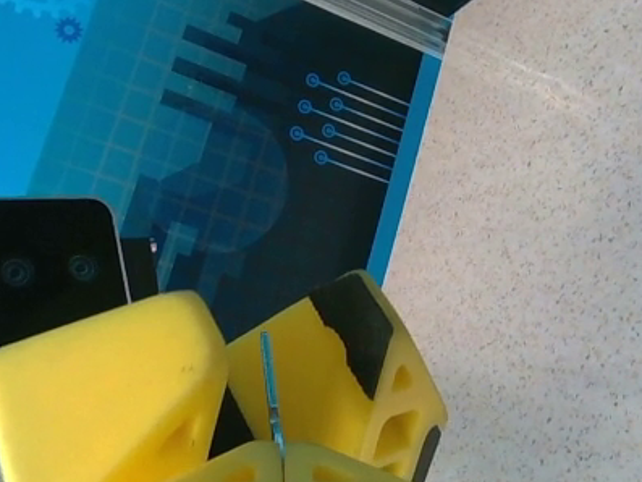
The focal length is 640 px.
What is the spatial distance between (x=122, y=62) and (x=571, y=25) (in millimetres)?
482

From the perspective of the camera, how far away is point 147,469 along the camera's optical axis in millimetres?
85

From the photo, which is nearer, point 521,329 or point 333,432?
point 333,432

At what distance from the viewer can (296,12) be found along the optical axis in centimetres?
80.6

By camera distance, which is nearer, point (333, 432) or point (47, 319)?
point (333, 432)

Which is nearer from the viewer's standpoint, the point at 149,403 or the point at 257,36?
the point at 149,403

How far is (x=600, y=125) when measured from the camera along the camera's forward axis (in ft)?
1.56

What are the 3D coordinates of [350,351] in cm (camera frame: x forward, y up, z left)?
(11.8, -2.0, -0.5)

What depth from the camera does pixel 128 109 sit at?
0.73m

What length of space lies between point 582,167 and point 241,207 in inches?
16.04

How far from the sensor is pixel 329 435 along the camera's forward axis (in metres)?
0.12

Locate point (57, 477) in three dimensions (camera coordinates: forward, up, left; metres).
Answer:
(0.082, -0.032, 0.035)

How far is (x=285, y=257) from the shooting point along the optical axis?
780 millimetres

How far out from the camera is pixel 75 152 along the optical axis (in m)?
0.70

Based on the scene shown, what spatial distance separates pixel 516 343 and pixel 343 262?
34.8 centimetres

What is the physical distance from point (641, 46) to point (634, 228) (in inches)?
5.63

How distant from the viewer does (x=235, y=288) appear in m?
0.76

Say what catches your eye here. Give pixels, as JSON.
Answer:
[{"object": "key", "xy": [270, 387]}]
